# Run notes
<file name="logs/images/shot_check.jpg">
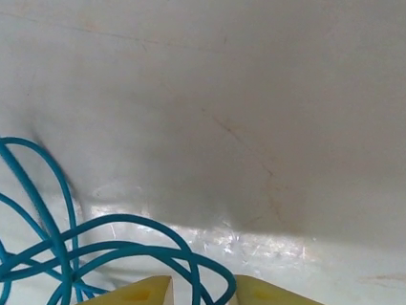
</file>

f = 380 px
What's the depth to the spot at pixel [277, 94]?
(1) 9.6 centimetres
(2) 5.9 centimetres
(1) 9.6 centimetres
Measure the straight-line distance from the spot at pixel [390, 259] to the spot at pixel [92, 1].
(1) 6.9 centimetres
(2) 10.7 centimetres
(2) 10.7 centimetres
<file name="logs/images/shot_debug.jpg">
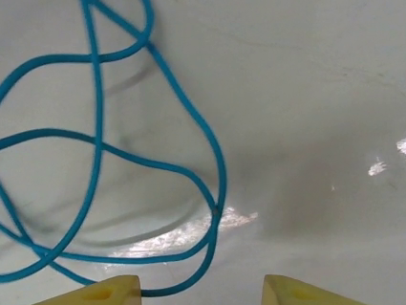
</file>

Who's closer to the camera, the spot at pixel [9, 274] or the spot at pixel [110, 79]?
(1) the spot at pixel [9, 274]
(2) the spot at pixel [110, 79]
(2) the spot at pixel [110, 79]
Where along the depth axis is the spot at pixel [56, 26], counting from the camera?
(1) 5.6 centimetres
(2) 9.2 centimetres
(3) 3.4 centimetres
(2) 9.2 centimetres
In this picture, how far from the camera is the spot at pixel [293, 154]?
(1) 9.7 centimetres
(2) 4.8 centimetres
(1) 9.7 centimetres
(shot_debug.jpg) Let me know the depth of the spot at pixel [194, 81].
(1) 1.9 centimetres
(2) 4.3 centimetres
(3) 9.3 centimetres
(3) 9.3 centimetres
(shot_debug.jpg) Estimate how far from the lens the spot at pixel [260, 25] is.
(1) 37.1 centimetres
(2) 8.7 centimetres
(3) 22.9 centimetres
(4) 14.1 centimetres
(2) 8.7 centimetres
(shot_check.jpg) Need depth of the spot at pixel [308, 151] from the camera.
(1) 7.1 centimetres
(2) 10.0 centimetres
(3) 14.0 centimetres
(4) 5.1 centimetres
(2) 10.0 centimetres
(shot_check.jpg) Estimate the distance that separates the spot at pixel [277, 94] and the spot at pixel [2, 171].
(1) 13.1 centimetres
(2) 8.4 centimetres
(2) 8.4 centimetres
